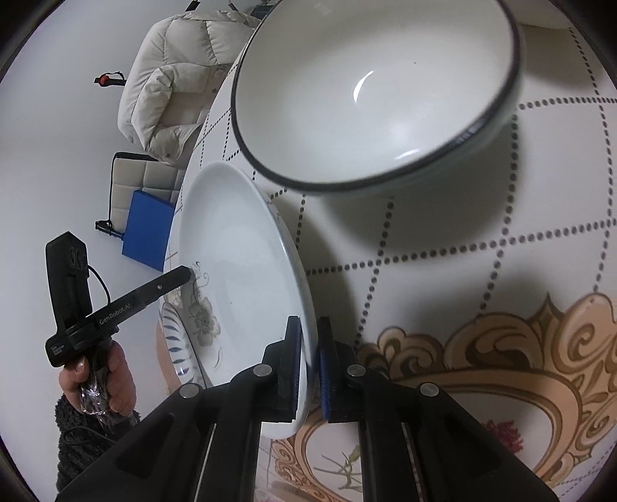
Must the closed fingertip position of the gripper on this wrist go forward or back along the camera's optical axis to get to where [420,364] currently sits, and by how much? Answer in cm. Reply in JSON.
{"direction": "back", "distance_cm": 2.7}

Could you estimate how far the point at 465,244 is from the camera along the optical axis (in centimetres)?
8.5

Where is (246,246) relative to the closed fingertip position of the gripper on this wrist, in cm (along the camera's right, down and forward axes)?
(-4.2, -4.8, 3.3)

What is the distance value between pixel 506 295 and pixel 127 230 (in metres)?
1.03

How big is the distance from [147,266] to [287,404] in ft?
3.39

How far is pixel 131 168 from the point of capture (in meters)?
0.65

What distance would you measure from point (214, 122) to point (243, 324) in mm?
217

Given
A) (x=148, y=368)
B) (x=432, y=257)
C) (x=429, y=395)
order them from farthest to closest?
(x=148, y=368) → (x=432, y=257) → (x=429, y=395)

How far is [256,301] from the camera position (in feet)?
0.55

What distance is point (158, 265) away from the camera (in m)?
0.81

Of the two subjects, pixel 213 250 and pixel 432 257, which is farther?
pixel 213 250

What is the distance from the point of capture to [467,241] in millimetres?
84

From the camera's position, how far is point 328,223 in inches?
5.32

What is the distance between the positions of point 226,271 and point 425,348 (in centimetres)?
15.1

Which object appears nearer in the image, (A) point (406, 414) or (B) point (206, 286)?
(A) point (406, 414)

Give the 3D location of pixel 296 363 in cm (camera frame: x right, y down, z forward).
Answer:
(-0.4, 3.9, 8.6)

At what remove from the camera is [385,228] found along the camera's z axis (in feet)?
0.36

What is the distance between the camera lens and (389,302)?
11.3cm

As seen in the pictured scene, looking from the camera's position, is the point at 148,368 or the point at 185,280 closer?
the point at 185,280

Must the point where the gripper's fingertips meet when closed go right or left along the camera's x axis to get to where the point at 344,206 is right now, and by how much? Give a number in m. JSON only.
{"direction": "right", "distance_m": 0.020}

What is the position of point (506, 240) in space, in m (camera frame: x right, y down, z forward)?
(0.082, -0.009, 0.071)

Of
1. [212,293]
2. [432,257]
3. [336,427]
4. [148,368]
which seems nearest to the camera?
[432,257]

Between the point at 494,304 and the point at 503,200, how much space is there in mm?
44

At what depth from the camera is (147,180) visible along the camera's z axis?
717 mm

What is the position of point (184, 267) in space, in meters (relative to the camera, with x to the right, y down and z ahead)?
(-0.117, 0.004, 0.210)

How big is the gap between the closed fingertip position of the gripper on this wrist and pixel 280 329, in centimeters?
3.7

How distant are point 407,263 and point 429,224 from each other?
0.02 m
